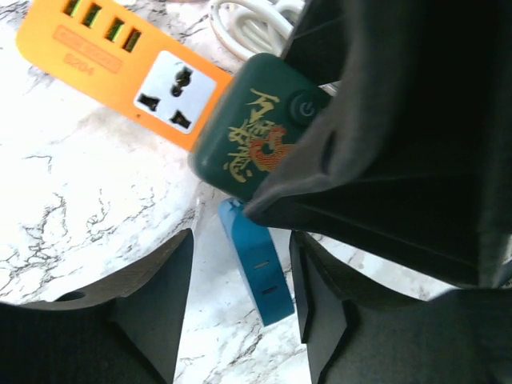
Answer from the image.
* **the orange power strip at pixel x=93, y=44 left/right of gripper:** left
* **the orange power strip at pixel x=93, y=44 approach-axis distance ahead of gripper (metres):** 0.081
